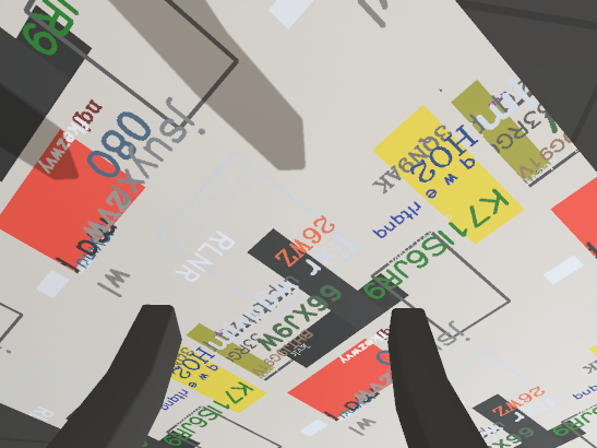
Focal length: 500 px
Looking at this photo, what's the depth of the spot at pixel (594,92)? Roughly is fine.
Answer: 0.12 meters.
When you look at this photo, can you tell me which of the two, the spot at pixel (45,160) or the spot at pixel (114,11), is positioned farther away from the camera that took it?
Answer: The spot at pixel (45,160).
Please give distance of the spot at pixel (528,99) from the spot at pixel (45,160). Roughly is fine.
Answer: 0.13 meters.
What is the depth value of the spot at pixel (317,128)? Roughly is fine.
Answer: 0.13 meters.
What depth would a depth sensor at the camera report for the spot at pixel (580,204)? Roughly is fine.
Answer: 0.14 meters.
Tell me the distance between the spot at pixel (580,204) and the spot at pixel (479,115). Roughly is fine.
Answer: 0.04 meters.
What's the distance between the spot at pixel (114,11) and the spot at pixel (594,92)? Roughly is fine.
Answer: 0.12 meters.
